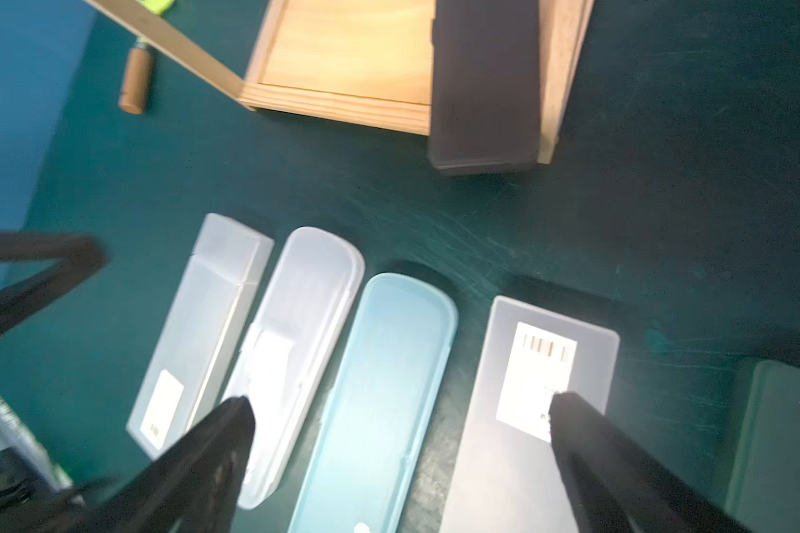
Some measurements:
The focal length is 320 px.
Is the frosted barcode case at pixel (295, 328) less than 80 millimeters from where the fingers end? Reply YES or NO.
NO
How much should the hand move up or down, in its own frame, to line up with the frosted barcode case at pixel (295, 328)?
down 99 millimeters
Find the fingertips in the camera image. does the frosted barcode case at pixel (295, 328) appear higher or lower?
higher
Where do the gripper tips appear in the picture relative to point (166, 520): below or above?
above
